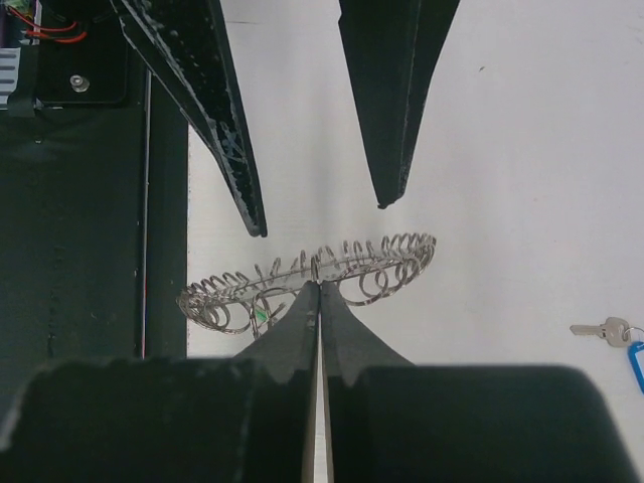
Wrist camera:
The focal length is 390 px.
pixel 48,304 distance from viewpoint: 29.3cm.
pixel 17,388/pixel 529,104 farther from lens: Pixel 529,104.
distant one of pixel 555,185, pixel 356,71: Pixel 555,185.
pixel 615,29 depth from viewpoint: 39.6cm.
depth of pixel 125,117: 32.7cm.
